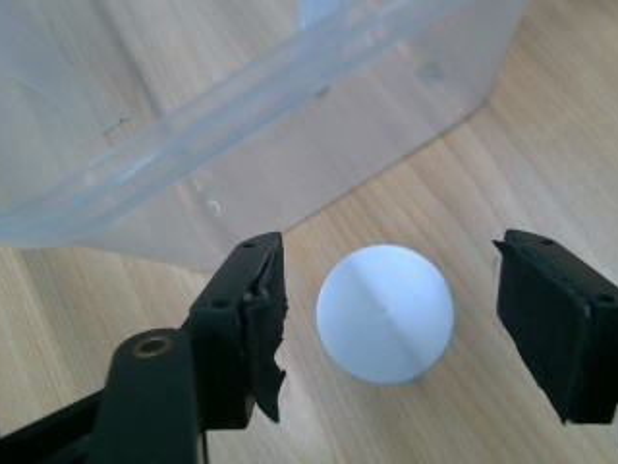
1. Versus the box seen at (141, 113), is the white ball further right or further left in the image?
right
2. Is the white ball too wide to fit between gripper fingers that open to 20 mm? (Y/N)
Y
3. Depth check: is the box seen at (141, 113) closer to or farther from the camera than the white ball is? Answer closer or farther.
farther
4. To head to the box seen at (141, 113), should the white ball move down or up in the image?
up
